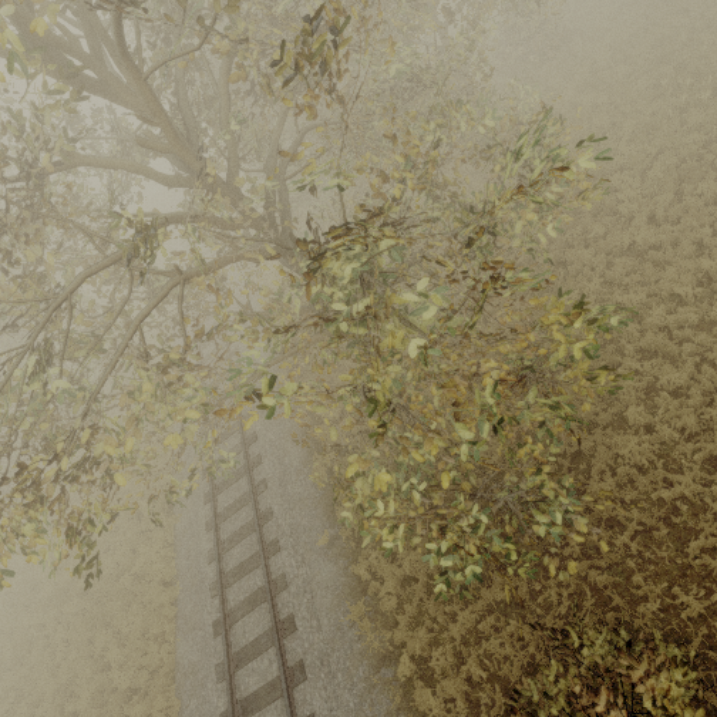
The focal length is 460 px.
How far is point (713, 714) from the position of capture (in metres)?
7.79

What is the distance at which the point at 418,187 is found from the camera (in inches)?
221

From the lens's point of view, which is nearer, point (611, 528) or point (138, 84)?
point (138, 84)

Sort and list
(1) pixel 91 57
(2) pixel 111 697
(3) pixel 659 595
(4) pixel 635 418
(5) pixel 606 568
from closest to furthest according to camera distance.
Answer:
1. (1) pixel 91 57
2. (3) pixel 659 595
3. (5) pixel 606 568
4. (4) pixel 635 418
5. (2) pixel 111 697

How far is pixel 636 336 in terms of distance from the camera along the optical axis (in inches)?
451

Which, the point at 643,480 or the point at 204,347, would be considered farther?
the point at 204,347

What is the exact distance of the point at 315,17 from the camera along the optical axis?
402 centimetres

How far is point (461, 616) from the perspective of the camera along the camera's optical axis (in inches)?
391

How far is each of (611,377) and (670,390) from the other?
607cm

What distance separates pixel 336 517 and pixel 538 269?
986 centimetres

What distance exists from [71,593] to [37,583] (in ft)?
12.9

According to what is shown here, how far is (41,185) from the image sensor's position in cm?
736

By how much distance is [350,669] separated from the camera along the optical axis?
10573mm

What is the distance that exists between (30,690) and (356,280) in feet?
61.2

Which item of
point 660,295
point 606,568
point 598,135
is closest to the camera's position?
point 606,568

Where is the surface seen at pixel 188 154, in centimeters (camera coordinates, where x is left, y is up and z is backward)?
(308, 372, -797)

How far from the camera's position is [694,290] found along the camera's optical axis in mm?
11063

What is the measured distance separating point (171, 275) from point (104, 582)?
44.5 ft

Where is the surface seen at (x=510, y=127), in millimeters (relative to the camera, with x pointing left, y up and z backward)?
(-4798, 7389, -13969)

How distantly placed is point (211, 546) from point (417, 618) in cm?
691

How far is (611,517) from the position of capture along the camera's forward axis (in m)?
9.96

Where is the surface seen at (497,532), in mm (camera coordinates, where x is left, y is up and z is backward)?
(-2278, -2827, -7737)

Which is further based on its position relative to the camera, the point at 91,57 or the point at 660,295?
the point at 660,295
